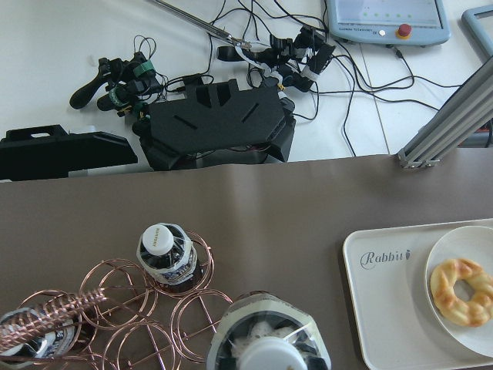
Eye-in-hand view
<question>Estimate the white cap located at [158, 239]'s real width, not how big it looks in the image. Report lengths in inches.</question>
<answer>1.3 inches</answer>
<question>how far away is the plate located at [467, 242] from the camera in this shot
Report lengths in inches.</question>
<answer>23.6 inches</answer>
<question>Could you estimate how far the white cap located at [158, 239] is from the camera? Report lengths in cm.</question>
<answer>39.9 centimeters</answer>
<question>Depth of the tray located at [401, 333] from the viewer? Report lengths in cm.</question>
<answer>55.1 centimeters</answer>
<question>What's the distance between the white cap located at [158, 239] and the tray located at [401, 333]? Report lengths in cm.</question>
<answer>40.5 centimeters</answer>
